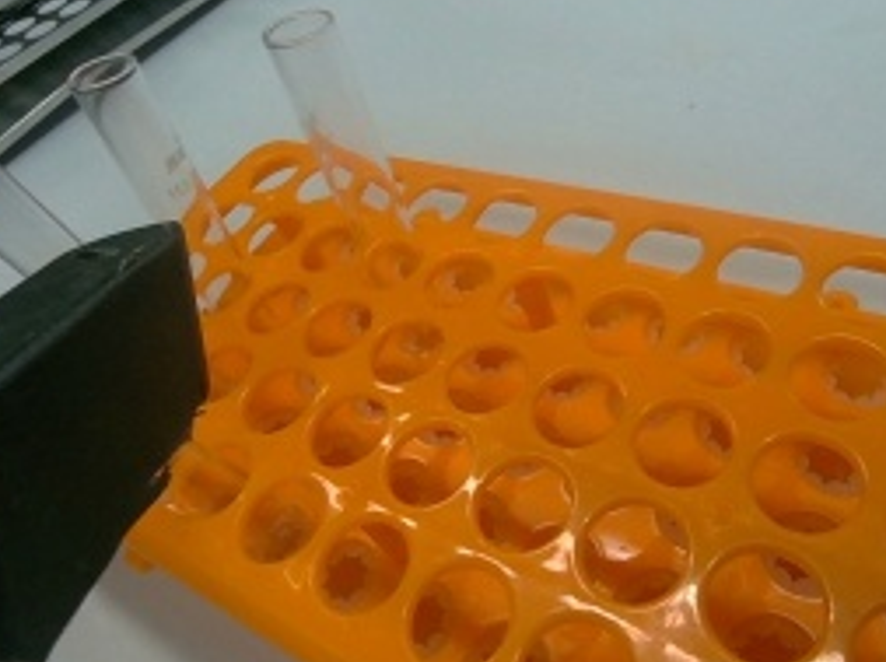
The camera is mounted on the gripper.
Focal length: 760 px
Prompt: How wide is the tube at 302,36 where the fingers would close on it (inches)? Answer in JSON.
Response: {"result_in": 0.6}

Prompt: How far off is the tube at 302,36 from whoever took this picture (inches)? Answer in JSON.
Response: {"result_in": 6.0}

